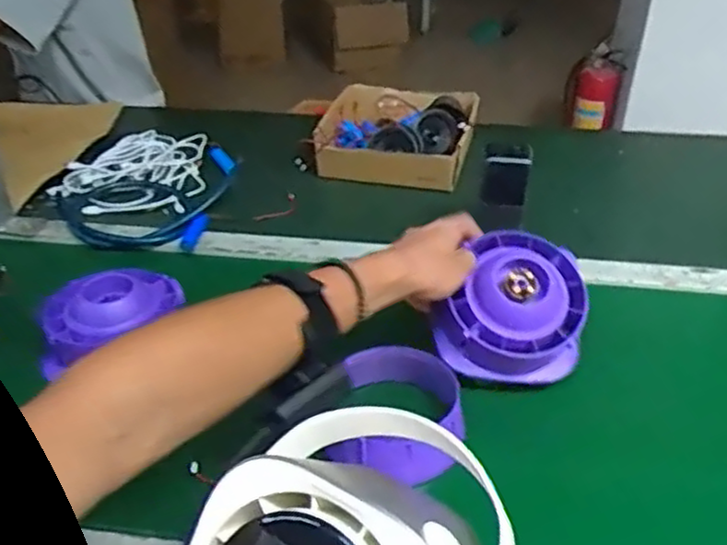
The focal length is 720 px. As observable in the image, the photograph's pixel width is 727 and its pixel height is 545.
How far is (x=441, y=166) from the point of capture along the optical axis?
94.1 centimetres

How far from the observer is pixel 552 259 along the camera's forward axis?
0.677 meters

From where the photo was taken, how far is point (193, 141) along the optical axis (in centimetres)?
100.6

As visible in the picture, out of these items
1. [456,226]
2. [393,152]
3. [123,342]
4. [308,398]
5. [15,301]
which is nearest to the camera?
[123,342]

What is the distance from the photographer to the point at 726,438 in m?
0.635

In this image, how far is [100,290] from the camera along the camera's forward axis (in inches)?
26.87

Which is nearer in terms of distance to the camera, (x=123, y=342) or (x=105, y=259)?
(x=123, y=342)

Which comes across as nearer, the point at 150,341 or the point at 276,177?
the point at 150,341

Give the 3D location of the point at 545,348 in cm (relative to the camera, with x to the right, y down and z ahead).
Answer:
(15.8, 6.6, 63.1)

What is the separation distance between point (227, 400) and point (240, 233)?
44.5 centimetres

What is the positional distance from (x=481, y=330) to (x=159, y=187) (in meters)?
0.489

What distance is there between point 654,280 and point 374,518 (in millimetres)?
589

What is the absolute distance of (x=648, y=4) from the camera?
2.059m

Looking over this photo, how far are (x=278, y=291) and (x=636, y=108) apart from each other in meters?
2.061

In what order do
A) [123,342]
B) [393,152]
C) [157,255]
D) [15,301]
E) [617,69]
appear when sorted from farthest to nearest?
[617,69] > [393,152] > [157,255] > [15,301] > [123,342]

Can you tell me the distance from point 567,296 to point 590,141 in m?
0.489

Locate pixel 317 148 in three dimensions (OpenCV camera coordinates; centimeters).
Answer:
(-6.1, -16.3, 95.4)

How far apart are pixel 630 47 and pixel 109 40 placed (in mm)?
1646

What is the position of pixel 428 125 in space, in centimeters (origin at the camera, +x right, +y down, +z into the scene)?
(9.2, -20.7, 102.2)

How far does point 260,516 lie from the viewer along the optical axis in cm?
36.6

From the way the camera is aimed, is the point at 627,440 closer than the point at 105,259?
Yes

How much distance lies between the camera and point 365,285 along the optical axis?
1.733 feet

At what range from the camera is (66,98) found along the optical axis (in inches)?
44.76
